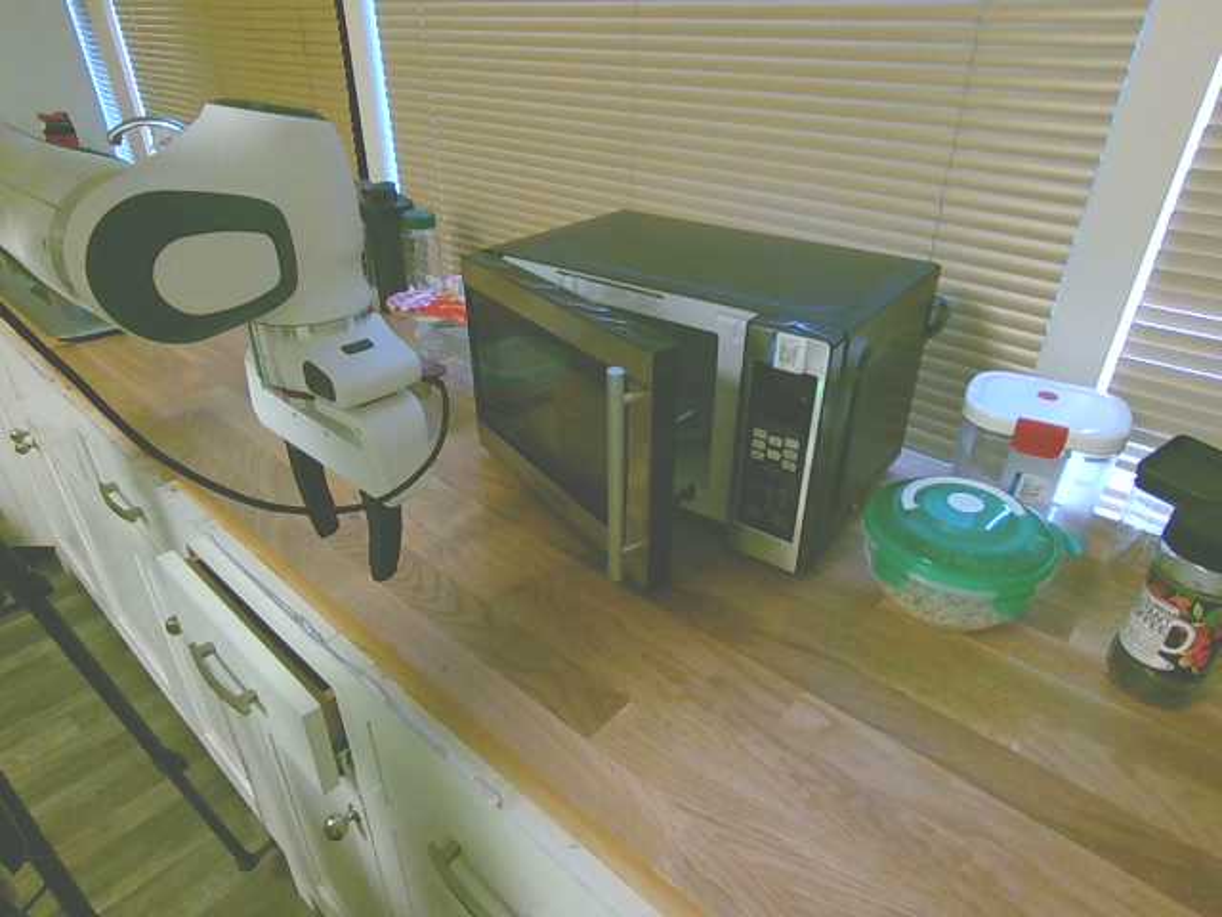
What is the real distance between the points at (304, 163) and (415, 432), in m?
0.182
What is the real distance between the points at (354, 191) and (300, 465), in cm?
24.0
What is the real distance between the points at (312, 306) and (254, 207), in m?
0.078
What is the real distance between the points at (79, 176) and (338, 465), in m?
0.234
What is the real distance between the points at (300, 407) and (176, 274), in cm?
17.5
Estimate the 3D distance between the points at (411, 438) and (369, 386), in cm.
4.8
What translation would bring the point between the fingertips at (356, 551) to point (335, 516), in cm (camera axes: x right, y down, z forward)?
-2.5, -2.8, 2.0
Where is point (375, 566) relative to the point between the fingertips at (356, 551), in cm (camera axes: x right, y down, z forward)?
2.9, 0.7, -4.1
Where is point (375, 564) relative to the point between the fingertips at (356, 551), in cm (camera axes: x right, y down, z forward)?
2.9, 0.6, -4.2
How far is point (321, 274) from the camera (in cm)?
49.5
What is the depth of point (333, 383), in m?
0.492
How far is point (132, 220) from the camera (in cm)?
39.8
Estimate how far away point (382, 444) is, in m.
0.509
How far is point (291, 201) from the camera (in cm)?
46.3
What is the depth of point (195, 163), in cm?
42.7
